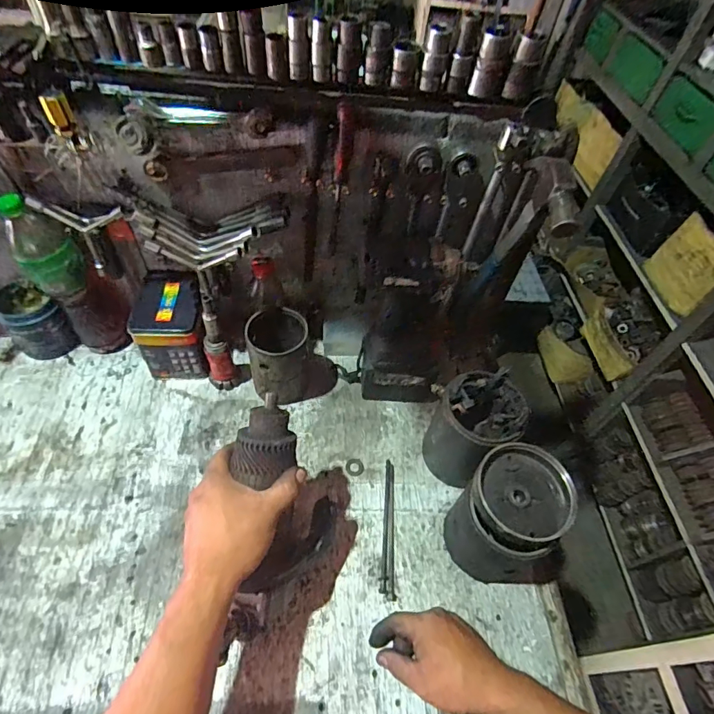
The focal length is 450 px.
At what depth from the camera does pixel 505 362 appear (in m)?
2.003

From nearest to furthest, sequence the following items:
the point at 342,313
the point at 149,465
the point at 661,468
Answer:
the point at 149,465 < the point at 342,313 < the point at 661,468

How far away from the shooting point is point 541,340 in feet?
6.097

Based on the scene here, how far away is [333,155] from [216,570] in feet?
1.549

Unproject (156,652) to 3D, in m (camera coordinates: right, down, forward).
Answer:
(-0.156, 0.229, 0.347)

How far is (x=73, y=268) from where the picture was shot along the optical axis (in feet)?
2.099

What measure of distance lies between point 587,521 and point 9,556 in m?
1.654

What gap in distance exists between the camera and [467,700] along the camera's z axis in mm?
440

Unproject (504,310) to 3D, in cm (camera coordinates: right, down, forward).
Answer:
(64.1, -20.3, 194.4)

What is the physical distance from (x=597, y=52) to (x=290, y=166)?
1.485 metres

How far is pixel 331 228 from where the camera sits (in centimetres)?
63.1

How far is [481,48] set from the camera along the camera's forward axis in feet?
1.541

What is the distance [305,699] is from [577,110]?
1893mm

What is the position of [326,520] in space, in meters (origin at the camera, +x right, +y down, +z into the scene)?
(-0.037, 0.194, 0.533)

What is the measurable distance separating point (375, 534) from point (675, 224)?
1201mm

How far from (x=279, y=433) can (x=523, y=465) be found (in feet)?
0.995

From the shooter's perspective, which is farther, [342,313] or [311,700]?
[342,313]

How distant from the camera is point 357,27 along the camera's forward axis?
459 mm

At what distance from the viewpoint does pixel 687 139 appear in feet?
3.734

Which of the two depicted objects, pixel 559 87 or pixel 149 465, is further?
pixel 559 87

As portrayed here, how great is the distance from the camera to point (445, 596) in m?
0.575

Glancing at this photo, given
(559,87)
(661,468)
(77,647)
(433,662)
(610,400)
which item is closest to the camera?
(433,662)
